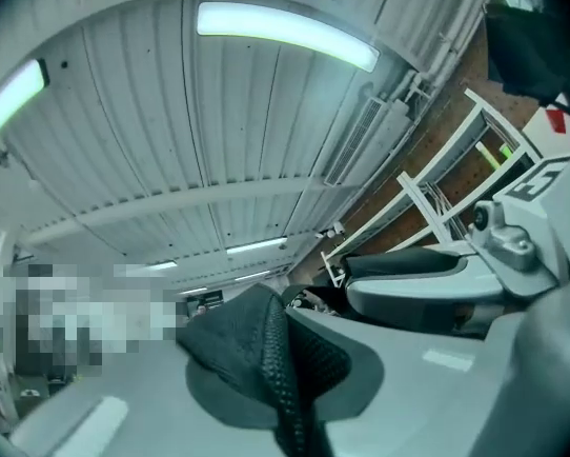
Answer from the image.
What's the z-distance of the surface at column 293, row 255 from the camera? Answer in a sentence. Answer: From the viewpoint of this photo, the surface at column 293, row 255 is 17.4 ft away.
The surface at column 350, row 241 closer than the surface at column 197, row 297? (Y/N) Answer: Y
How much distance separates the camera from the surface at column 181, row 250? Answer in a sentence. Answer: The camera is separated from the surface at column 181, row 250 by 9.7 ft.
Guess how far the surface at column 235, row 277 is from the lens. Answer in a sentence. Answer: Measured from the camera, the surface at column 235, row 277 is 15.5 ft away.
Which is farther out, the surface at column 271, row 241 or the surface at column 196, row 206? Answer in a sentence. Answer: Of the surface at column 271, row 241 and the surface at column 196, row 206, the one farther from the camera is the surface at column 271, row 241.
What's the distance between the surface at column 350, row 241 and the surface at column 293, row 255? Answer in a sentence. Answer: The distance separating the surface at column 350, row 241 and the surface at column 293, row 255 is roughly 10.4 ft.
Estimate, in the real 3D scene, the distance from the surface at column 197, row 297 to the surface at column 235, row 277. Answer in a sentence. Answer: The 3D distance between the surface at column 197, row 297 and the surface at column 235, row 277 comes to 4.9 ft.
